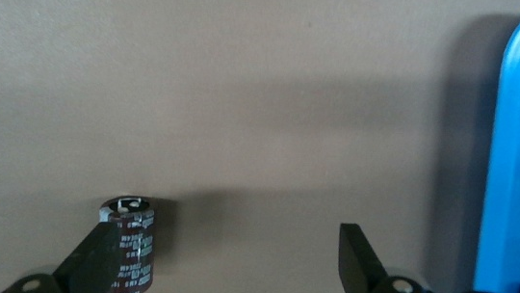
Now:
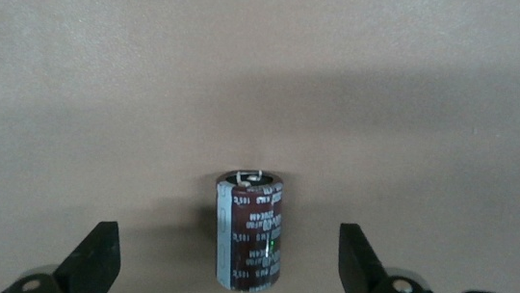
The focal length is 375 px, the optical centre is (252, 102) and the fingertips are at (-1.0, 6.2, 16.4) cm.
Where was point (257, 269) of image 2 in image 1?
[127, 280]
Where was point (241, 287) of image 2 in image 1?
out of view
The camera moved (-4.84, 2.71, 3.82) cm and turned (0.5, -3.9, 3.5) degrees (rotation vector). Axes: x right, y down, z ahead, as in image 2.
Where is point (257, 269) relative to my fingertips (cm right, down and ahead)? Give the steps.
In image 1: (127, 280)
Lens distortion: small
Without the rotation = (127, 280) rotated by (-0.5, 3.9, -3.5) degrees = (165, 287)
Parallax in x = 165 − 257 = -92 px
Pixels from centre = 165 − 252 = -87 px
Depth = (focal length × move right − pixels from centre × move ahead) ÷ parallax = (375 × (-4.84) − (-87) × 3.82) ÷ (-92) = (-1815 − (-332.34)) ÷ (-92) = -1482.66 ÷ (-92) = 16.1 cm
Right of the camera = (x − centre x) × depth ÷ focal length = (257 − 252) × 16.1 ÷ 375 = 0.2 cm
Down from the camera = (y − centre y) × depth ÷ focal length = (269 − 102) × 16.1 ÷ 375 = 7.2 cm
From the fingertips = (right, down, depth) − fingertips = (0.2, 7.2, 16.1) − (-1.0, 6.2, 16.4) = (1.2, 1.0, -0.3) cm
Would the fingertips close on that exact spot? maybe
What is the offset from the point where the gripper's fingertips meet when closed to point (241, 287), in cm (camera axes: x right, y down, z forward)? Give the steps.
In image 1: out of view, so can't triangulate
Depth ≈ 15.9 cm
Right of the camera = (x − centre x) × depth ÷ focal length = (241 − 252) × 15.9 ÷ 375 = -0.5 cm
Down from the camera = (y − centre y) × depth ÷ focal length = (287 − 102) × 15.9 ÷ 375 = 7.8 cm
From the fingertips = (right, down, depth) − fingertips = (-0.5, 7.8, 15.9) − (-1.0, 6.2, 16.4) = (0.5, 1.6, -0.5) cm
Would the fingertips close on that exact spot? maybe
